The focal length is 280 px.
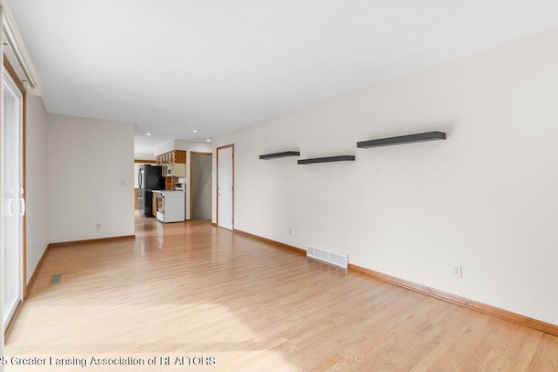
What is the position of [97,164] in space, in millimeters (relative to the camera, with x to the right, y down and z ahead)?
(-3592, -436, 5491)

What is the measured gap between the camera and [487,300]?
8.95 ft

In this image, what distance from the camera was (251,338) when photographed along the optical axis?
7.37 ft

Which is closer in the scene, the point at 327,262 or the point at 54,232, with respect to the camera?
the point at 327,262

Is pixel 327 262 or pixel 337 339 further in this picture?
pixel 327 262

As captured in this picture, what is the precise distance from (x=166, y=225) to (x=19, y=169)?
5047 millimetres

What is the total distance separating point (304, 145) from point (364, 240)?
189cm

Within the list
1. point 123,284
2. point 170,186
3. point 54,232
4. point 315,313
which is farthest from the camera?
point 170,186

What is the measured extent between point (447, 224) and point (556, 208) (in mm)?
847

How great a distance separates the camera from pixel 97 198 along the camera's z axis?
217 inches

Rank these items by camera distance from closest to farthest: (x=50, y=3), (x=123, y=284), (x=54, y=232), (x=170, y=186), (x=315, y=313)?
(x=50, y=3), (x=315, y=313), (x=123, y=284), (x=54, y=232), (x=170, y=186)

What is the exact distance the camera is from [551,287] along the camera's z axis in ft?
7.82

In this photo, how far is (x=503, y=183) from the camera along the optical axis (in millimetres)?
2627

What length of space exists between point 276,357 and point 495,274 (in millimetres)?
2194

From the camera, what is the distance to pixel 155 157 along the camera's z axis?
38.6ft

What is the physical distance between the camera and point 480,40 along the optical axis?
2557 millimetres

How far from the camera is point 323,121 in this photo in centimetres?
444

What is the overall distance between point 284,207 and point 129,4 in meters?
3.87

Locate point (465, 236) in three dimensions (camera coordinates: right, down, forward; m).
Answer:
(1.88, 0.51, 2.88)

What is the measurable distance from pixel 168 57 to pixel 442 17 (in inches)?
96.4

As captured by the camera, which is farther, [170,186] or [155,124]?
[170,186]

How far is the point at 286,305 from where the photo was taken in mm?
2840

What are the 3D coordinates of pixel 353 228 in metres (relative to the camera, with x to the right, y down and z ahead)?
(1.04, 0.60, 3.96)
